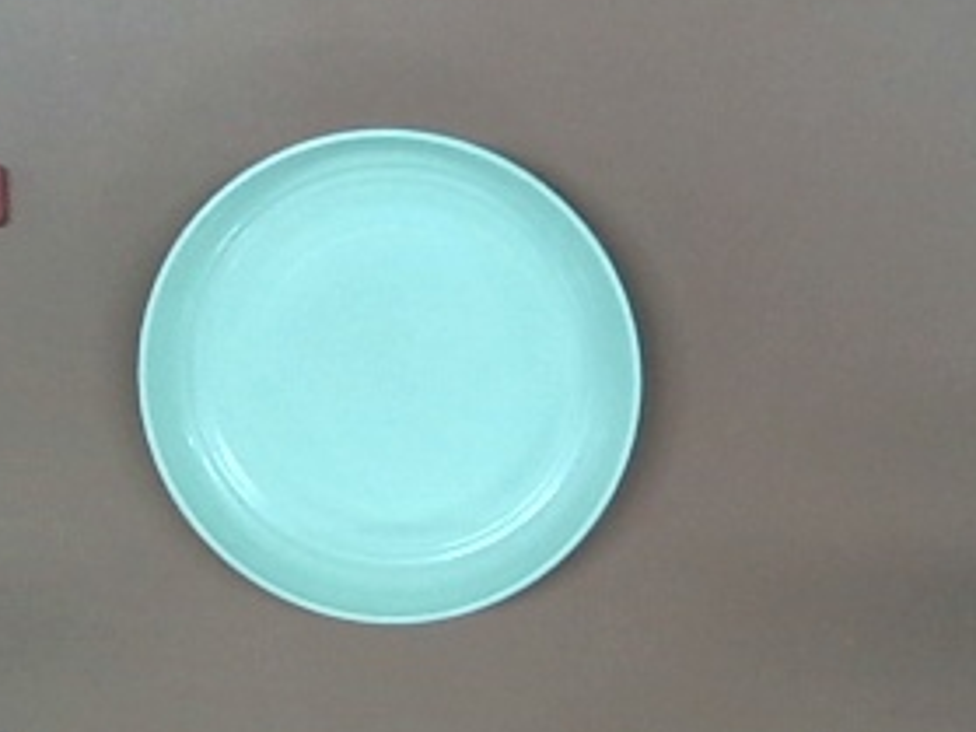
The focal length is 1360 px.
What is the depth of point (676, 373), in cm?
55.4
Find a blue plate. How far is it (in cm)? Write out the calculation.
Position in the image: (390, 369)
Edge pixels: (141, 376), (638, 376)
Size in pixels = 638 - 141 = 497 px
Physical size ≈ 19.8 cm
Distance = focal length · physical size / size in pixels = 1360 · 19.8 / 497 = 54.2 cm
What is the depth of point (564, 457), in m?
0.551
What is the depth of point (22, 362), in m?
0.566
